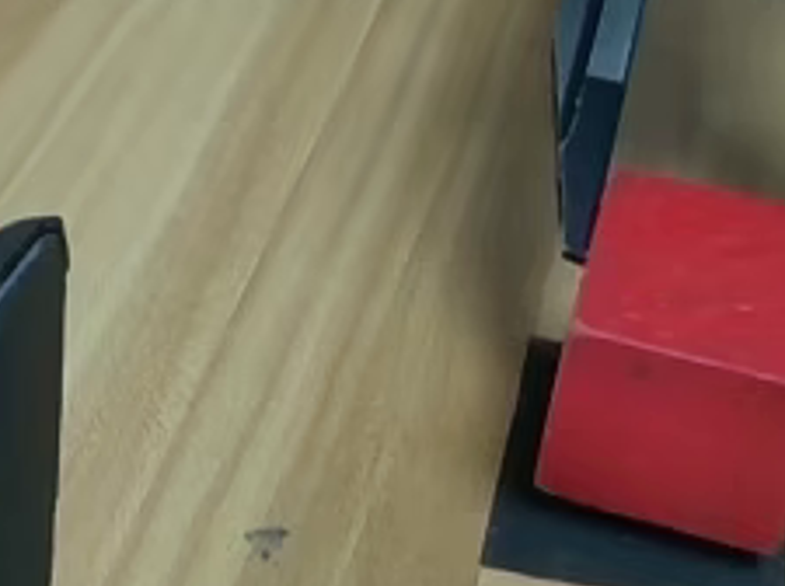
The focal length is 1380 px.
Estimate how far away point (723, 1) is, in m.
0.366
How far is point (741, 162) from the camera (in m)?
0.312
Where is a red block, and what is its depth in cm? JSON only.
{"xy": [706, 361], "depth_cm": 20.9}
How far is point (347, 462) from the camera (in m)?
0.243
